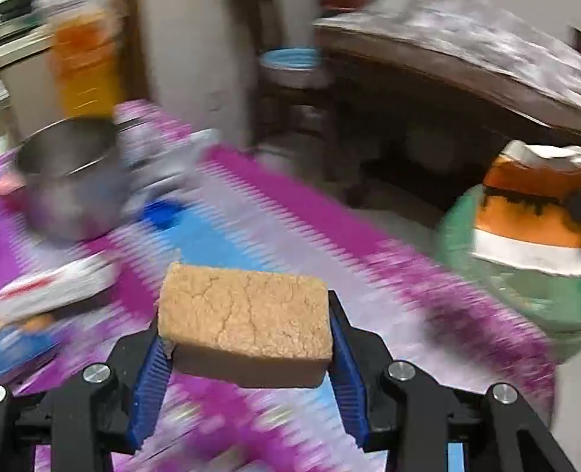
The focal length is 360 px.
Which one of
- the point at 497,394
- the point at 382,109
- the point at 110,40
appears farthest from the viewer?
the point at 382,109

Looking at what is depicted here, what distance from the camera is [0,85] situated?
1000mm

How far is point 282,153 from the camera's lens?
1.88 m

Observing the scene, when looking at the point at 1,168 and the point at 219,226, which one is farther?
the point at 1,168

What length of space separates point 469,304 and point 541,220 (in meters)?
0.13

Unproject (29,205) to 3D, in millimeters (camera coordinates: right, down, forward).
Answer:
(-266, -28, 296)

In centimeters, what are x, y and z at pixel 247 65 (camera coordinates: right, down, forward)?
(-19.9, -85.3, 165.1)

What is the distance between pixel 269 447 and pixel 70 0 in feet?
1.69

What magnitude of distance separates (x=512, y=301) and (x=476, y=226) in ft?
0.46

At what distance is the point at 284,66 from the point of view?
1.39 metres

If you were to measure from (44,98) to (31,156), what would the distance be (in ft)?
4.03

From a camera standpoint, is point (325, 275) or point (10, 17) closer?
point (325, 275)

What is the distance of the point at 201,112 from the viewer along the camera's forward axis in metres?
1.59

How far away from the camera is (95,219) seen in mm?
326

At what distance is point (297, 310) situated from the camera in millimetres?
102

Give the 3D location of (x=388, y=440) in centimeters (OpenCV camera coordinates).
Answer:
(2.2, 4.4, 6.7)

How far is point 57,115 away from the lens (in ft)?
4.15

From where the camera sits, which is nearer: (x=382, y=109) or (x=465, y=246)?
(x=465, y=246)

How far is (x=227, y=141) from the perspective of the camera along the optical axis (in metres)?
1.81

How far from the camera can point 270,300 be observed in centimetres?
10.2

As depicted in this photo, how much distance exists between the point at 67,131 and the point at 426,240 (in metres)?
1.35

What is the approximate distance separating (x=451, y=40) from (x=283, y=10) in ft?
3.61

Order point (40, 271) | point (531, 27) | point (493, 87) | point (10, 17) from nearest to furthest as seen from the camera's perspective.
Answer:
point (40, 271)
point (493, 87)
point (531, 27)
point (10, 17)
